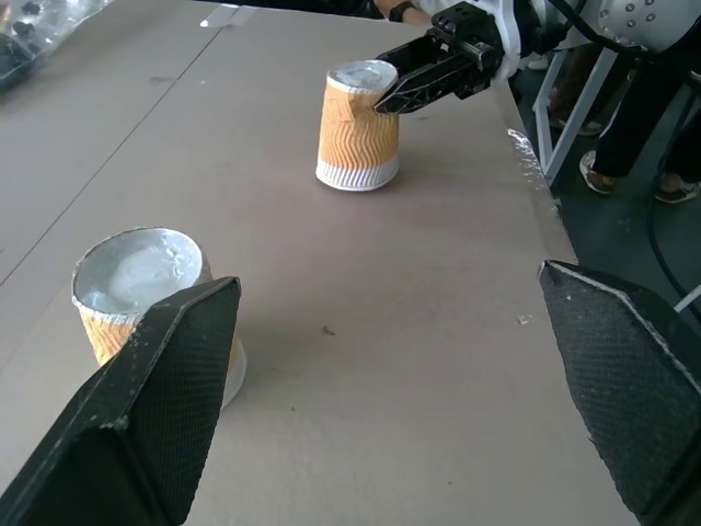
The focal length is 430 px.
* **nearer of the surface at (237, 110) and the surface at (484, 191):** The surface at (484, 191)
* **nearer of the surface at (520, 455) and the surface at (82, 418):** The surface at (82, 418)
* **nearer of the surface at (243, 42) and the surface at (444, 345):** The surface at (444, 345)
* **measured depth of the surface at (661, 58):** 29.6 centimeters
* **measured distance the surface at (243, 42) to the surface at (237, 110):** 17.4 centimeters
